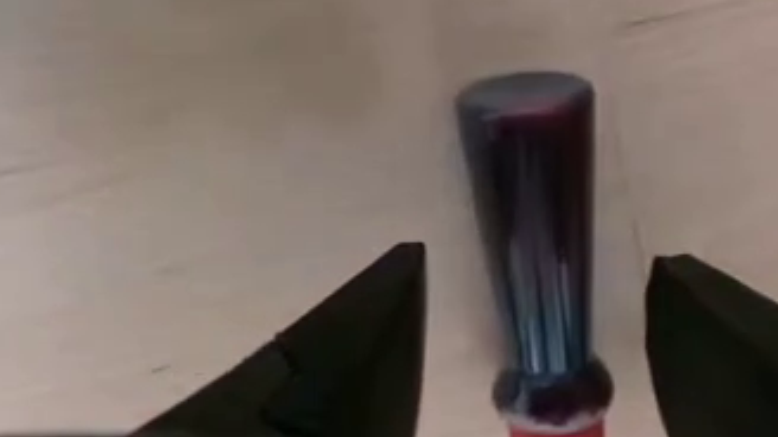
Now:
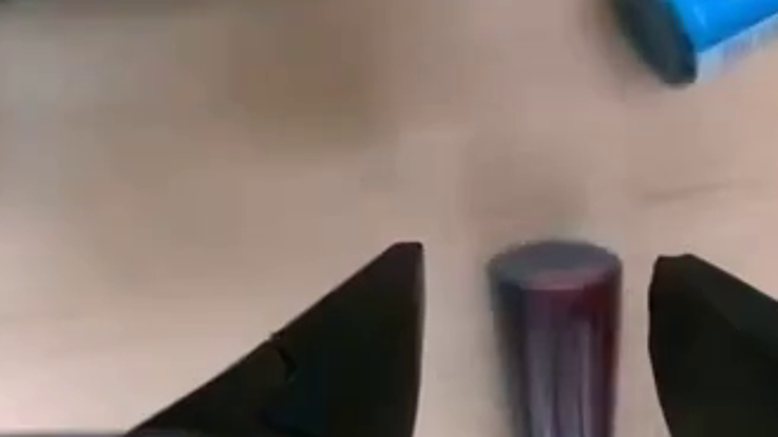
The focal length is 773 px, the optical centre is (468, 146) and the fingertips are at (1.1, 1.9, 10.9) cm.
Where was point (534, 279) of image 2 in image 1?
[502, 105]
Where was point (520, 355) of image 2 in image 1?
[497, 207]
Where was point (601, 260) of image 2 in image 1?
[571, 85]
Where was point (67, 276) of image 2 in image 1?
[30, 129]
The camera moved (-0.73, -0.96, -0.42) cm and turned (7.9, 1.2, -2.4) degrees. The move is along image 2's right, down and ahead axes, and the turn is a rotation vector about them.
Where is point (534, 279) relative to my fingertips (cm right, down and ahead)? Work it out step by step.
Same point in image 1: (502, 105)
Lens distortion: small
With the camera's turn undone = (502, 105) rotated by (-7.9, -1.2, 2.4) degrees = (485, 213)
Shift in y = 213 − 279 = -66 px
Pixels from centre = 213 − 146 = 67 px
Depth = (focal length × move down − pixels from centre × move ahead) ÷ shift = (773 × (-0.96) − 67 × (-0.42)) ÷ (-66) = (-742.08 − (-28.14)) ÷ (-66) = -713.94 ÷ (-66) = 10.8 cm
Right of the camera = (x − centre x) × depth ÷ focal length = (534 − 468) × 10.8 ÷ 773 = 0.9 cm
Down from the camera = (y − centre y) × depth ÷ focal length = (279 − 146) × 10.8 ÷ 773 = 1.9 cm
From the fingertips = (right, down, depth) − fingertips = (0.9, 1.9, 10.8) − (1.1, 1.9, 10.9) = (-0.2, 0.0, -0.1) cm
If I closed now, would that point be between the fingertips? yes
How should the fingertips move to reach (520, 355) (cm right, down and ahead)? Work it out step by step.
Same point in image 1: (497, 207)
Lens distortion: small
With the camera's turn undone = (497, 207) rotated by (-7.9, -1.2, 2.4) degrees = (476, 317)
Shift in x = 476 − 520 = -44 px
Pixels from centre = 476 − 468 = 8 px
Depth = (focal length × move right − pixels from centre × move ahead) ÷ shift = (773 × (-0.73) − 8 × (-0.42)) ÷ (-44) = (-564.29 − (-3.36)) ÷ (-44) = -560.93 ÷ (-44) = 12.7 cm
Right of the camera = (x − centre x) × depth ÷ focal length = (520 − 468) × 12.7 ÷ 773 = 0.9 cm
Down from the camera = (y − centre y) × depth ÷ focal length = (355 − 146) × 12.7 ÷ 773 = 3.4 cm
From the fingertips = (right, down, depth) − fingertips = (0.9, 3.4, 12.7) − (1.1, 1.9, 10.9) = (-0.2, 1.5, 1.8) cm
If I closed now, would that point be between the fingertips? no
